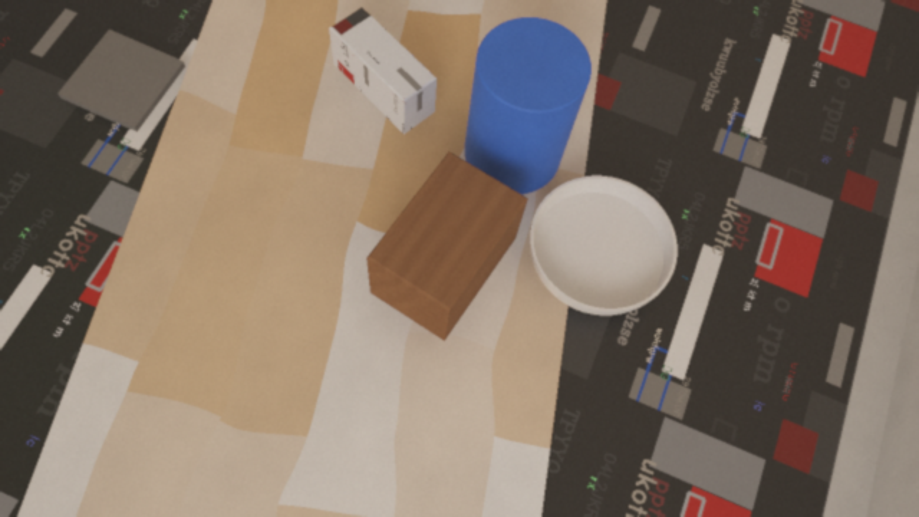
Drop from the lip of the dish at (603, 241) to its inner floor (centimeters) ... 1.2
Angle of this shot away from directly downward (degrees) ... 23
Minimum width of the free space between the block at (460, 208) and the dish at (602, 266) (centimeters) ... 0.6
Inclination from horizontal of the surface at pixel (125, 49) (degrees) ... 0
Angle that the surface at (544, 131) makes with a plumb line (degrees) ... 0
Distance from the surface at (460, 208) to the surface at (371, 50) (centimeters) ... 11.5
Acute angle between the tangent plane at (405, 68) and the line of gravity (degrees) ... 90
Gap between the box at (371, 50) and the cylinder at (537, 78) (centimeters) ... 2.4
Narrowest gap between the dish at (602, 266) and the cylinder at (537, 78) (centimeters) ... 1.0
